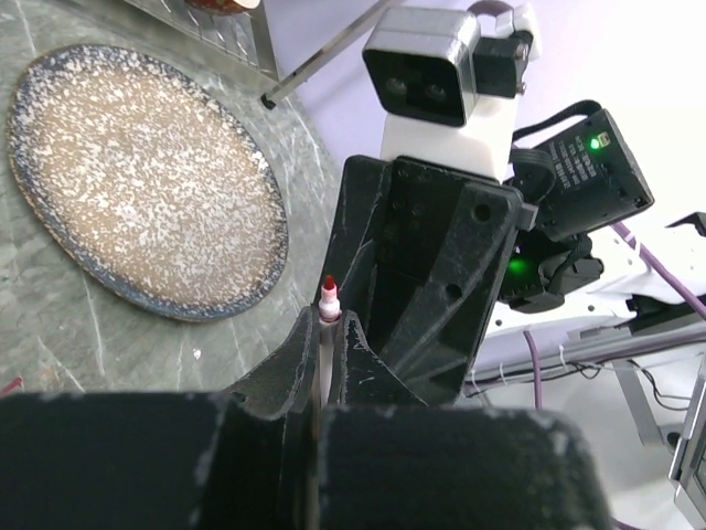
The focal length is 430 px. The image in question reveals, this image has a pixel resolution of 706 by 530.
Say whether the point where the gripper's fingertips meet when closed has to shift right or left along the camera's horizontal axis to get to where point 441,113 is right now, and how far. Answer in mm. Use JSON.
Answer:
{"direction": "right", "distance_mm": 43}

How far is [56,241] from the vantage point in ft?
1.032

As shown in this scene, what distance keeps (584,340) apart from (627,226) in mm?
417

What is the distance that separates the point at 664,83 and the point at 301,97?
1.760 ft

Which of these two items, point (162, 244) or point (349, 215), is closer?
point (349, 215)

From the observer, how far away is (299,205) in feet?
1.932

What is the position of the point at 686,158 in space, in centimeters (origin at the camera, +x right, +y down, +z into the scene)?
(47.1, -15.4, 60.0)

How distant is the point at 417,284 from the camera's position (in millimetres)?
200

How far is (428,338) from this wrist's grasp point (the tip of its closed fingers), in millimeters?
41

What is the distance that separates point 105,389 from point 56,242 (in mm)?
113

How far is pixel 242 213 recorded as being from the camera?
18.70 inches

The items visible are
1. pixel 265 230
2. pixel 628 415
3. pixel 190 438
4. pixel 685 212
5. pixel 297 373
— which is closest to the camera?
pixel 190 438

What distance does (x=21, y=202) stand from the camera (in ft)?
1.000

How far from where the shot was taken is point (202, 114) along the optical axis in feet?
1.559

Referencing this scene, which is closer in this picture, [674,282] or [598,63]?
[674,282]

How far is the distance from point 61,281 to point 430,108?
283mm

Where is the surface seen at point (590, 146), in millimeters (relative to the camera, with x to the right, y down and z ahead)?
(122, -62, 218)

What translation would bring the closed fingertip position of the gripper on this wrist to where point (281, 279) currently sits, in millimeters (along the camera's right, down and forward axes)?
(-75, -4, 353)

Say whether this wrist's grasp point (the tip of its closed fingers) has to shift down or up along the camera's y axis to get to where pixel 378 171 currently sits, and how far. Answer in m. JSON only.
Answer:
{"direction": "up", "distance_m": 0.059}

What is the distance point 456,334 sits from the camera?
0.191 m

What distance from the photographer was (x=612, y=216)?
0.731 feet

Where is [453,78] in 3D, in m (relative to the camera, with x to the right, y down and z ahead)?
(0.038, -0.070, 0.159)

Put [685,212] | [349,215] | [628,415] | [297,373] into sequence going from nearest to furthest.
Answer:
[297,373]
[349,215]
[685,212]
[628,415]

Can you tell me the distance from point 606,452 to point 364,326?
3.071ft

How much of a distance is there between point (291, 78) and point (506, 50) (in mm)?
481

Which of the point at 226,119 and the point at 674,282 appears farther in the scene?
the point at 226,119

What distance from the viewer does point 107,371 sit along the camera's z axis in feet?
1.021
